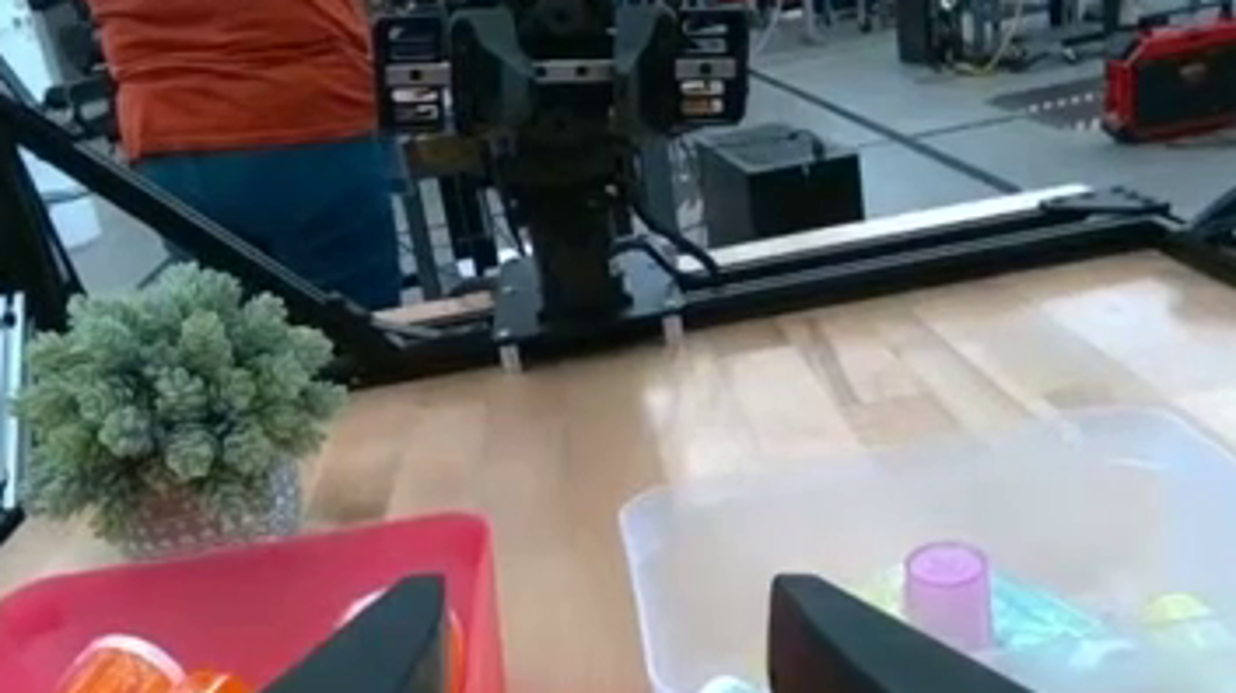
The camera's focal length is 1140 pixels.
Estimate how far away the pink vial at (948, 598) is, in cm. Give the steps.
Actual span ≈ 2.4 cm
Endpoints: (901, 598), (992, 598)
Span in the image = 992 - 901 = 91 px
Distance = focal length · actual span / span in the image = 1140 · 2.4 / 91 = 30.1 cm
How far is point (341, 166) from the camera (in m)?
1.305
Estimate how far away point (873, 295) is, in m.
0.733
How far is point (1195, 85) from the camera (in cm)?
354.8
